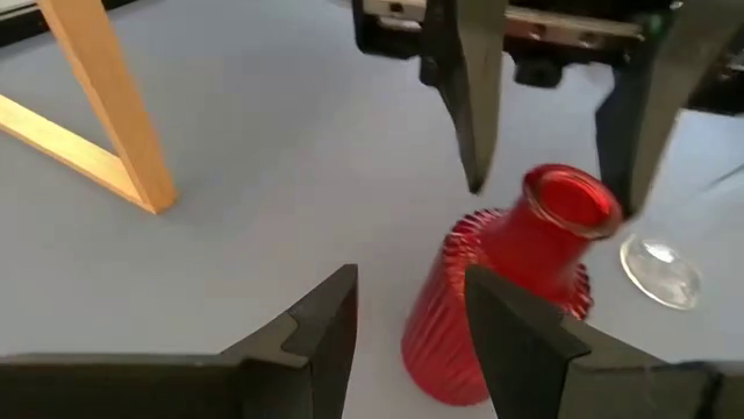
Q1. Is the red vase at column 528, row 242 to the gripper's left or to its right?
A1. right

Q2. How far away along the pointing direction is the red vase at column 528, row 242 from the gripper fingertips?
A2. roughly 0.7 centimetres

